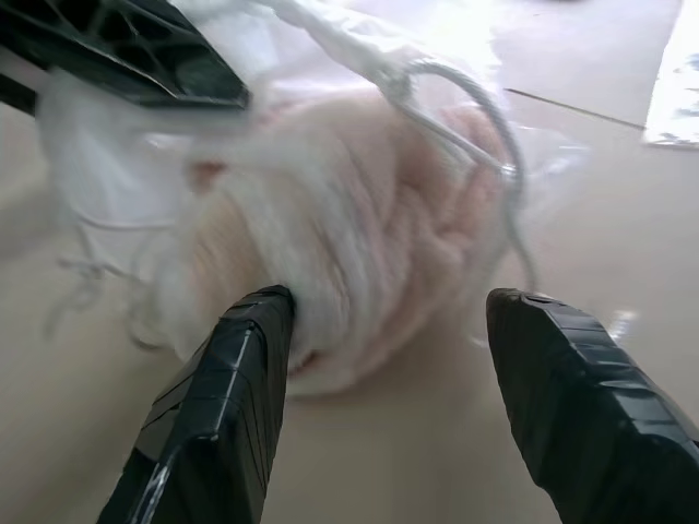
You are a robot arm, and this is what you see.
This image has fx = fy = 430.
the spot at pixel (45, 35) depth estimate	4.2 inches
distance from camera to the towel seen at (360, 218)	3.8 inches
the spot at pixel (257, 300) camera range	3.3 inches
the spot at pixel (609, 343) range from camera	2.7 inches
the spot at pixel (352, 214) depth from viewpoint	3.8 inches
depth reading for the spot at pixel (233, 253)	4.1 inches
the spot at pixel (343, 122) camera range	3.9 inches
